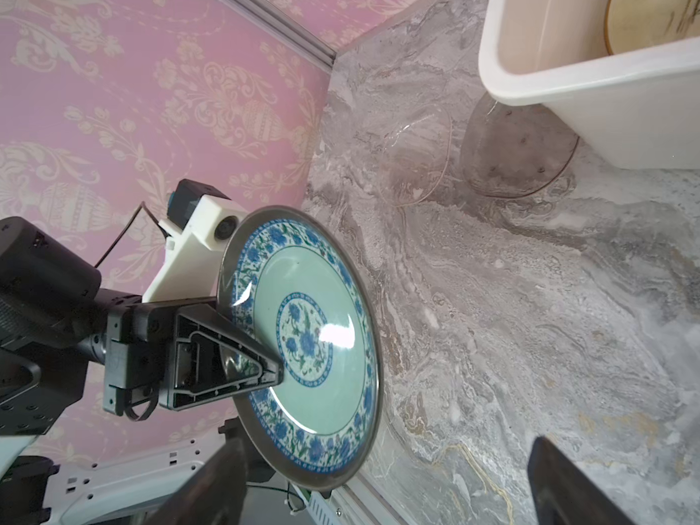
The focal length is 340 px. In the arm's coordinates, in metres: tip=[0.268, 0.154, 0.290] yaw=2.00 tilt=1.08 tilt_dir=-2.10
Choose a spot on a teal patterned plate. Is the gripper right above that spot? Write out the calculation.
Teal patterned plate: pixel (317, 305)
Spot straight below the gripper: (631, 410)
Offset right in the picture ≈ -0.085 m
Offset up in the picture ≈ 0.059 m
Picture right, in the arm's axes = (cos(yaw), sin(yaw)) = (cos(2.00), sin(2.00)) = (-0.416, 0.909)
Picture up, in the arm's axes = (-sin(yaw), cos(yaw)) = (-0.909, -0.416)
Move = offset right × picture right + offset up × picture up = -0.085 × (-0.416, 0.909) + 0.059 × (-0.909, -0.416) = (-0.018, -0.102) m
Goal = tip + move = (0.268, 0.154) + (-0.018, -0.102) = (0.250, 0.052) m
Distance to move = √((-0.018)² + (-0.102)²) = 0.104 m
Lined up (within 0.02 m)? 0.104 ≥ 0.02, so no
